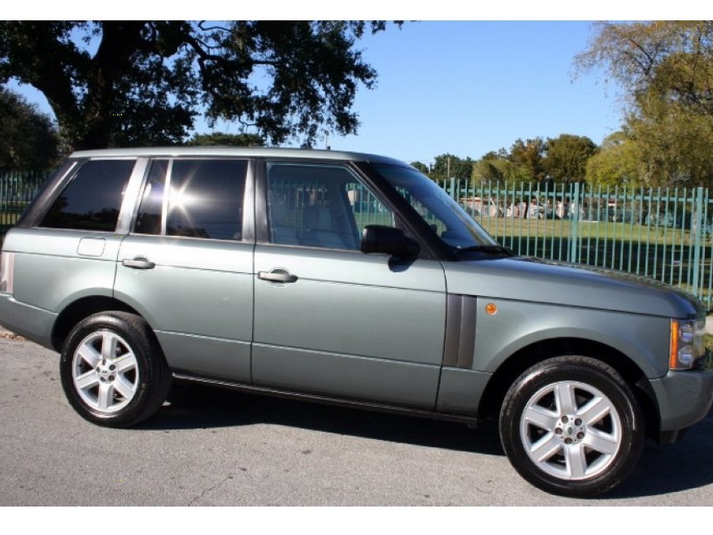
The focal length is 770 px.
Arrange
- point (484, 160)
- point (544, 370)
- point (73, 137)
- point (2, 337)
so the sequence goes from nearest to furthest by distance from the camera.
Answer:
point (544, 370) → point (2, 337) → point (73, 137) → point (484, 160)

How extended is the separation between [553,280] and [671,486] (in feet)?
4.85

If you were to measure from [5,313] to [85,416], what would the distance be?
1062mm

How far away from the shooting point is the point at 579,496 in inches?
170

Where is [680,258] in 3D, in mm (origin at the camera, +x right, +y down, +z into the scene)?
(5191, -136, 12174)

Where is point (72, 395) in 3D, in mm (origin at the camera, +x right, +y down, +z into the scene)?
(-1984, 896, 5383)

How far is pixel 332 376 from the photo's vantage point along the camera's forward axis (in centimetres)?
470

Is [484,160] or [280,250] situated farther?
[484,160]

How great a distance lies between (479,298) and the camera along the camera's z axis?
4453 mm

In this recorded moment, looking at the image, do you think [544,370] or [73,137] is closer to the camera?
[544,370]

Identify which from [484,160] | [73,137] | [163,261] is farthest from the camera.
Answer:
[484,160]

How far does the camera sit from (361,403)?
186 inches

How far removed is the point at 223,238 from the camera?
5.06 meters

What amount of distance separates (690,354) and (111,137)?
14.1 meters

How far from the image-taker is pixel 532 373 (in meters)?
4.37

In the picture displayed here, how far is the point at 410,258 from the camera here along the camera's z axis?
459 centimetres

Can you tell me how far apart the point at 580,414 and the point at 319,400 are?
1.59 m

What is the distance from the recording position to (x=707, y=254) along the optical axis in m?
19.6

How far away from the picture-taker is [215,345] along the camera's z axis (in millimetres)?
4976

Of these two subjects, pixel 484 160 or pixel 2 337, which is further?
pixel 484 160

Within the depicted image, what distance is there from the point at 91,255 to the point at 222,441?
1.57 metres

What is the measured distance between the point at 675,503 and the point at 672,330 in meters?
1.01

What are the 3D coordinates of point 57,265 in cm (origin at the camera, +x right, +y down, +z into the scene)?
(-212, -1, 545)
